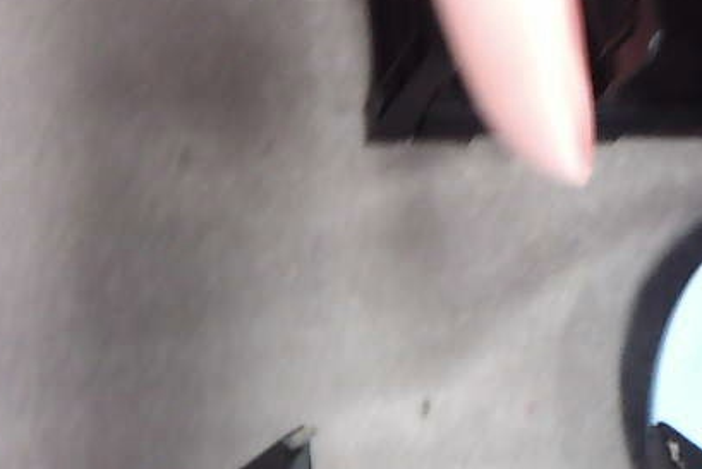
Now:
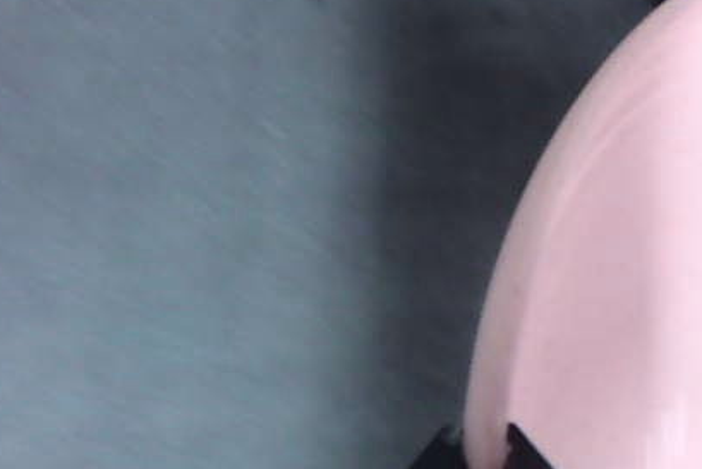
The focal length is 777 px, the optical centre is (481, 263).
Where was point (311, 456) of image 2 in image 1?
out of view
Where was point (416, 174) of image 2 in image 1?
[99, 351]
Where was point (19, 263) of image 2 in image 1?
out of view
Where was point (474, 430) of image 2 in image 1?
moved
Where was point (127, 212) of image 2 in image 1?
out of view
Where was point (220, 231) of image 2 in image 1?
out of view
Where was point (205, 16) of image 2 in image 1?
out of view
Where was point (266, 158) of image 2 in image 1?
out of view
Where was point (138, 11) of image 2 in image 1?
out of view
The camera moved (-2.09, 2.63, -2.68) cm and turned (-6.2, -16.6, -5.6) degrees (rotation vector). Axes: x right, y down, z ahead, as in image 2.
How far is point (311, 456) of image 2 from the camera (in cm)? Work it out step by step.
Match in image 1: out of view, so can't triangulate
Depth by eye ≈ 29.7 cm
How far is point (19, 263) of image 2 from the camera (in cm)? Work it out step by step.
Match in image 1: out of view, so can't triangulate
Depth by eye ≈ 29.1 cm
